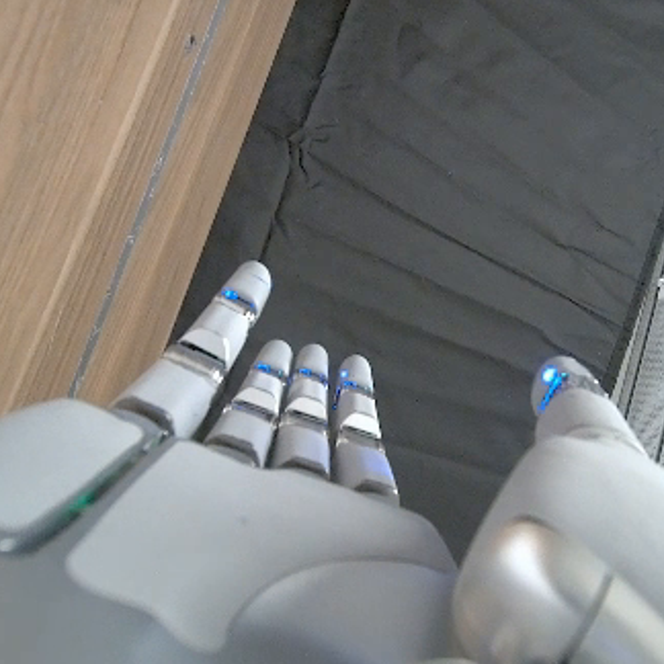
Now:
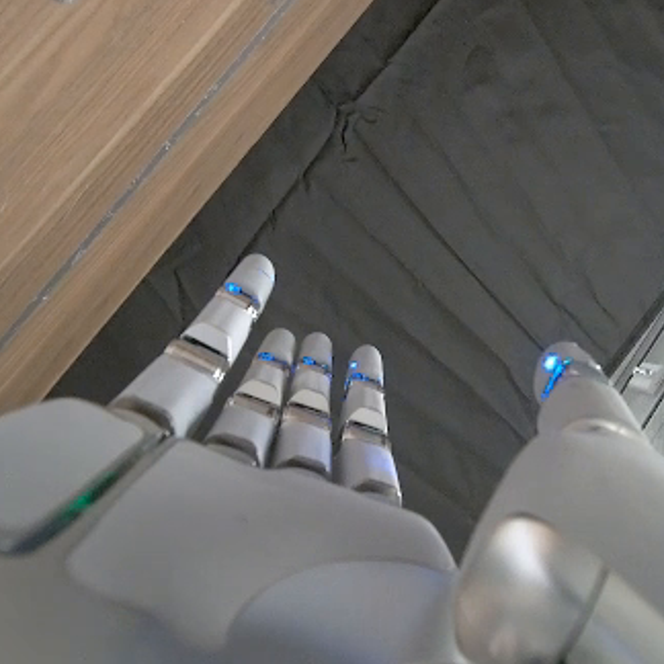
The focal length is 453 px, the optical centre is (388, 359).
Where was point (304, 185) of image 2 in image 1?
[279, 228]
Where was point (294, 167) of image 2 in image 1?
[263, 214]
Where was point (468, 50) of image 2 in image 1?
[395, 33]
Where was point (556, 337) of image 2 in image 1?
[575, 279]
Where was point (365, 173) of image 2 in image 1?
[335, 192]
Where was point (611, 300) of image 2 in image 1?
[619, 221]
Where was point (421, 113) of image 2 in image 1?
[370, 113]
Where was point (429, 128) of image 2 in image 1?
[382, 124]
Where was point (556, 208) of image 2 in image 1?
[533, 152]
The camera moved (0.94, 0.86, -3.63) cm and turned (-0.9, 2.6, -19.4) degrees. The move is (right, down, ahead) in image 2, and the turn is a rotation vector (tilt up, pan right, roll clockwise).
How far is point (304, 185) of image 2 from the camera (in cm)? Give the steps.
Match in image 1: (279, 228)
Lens distortion: small, but non-square pixels can throw off triangulation
Depth ≈ 76.9 cm
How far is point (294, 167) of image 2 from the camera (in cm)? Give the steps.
Match in image 1: (263, 214)
Lens distortion: small, but non-square pixels can throw off triangulation
Depth ≈ 75.6 cm
